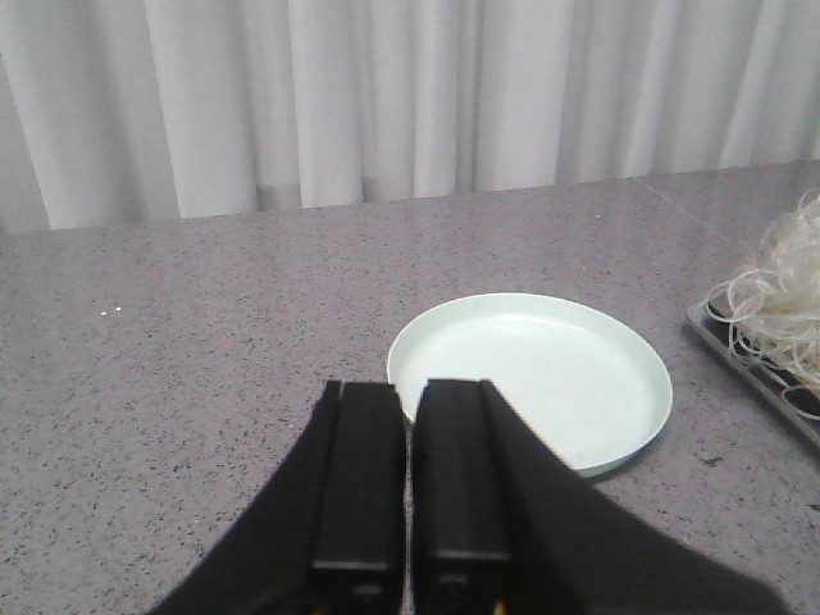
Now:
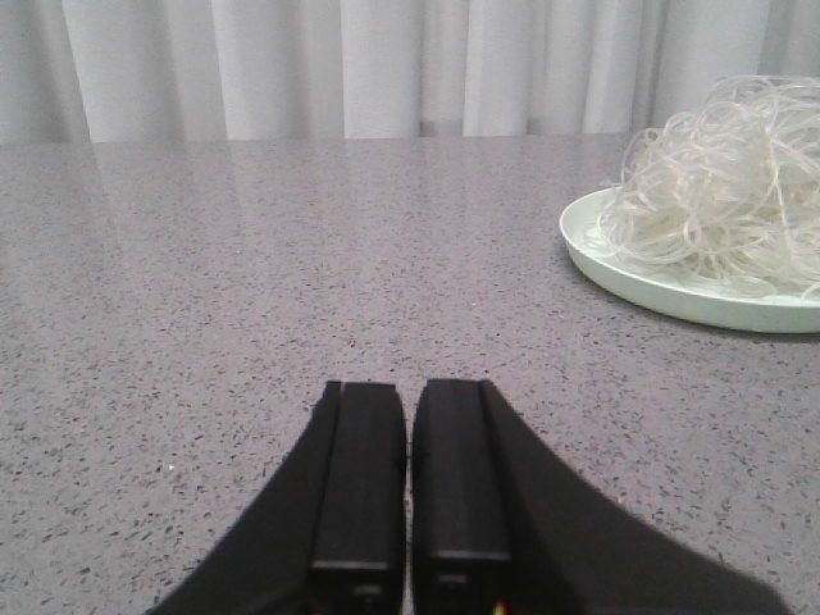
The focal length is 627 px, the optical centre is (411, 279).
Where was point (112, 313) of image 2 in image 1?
out of view
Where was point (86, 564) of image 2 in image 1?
out of view
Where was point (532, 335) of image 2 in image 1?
hidden
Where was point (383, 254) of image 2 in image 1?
[227, 408]
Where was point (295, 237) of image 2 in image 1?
[135, 392]
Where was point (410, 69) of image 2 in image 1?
[241, 146]
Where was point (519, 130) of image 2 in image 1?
[355, 196]
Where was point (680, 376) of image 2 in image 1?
hidden
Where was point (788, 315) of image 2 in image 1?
hidden
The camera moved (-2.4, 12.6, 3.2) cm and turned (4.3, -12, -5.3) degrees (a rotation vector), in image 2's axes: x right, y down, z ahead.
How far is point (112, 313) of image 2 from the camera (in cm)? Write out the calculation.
Match in image 1: out of view, so can't triangulate
Depth ~ 33.3 cm
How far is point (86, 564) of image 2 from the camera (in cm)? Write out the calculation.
Match in image 1: out of view, so can't triangulate
Depth ~ 18.7 cm
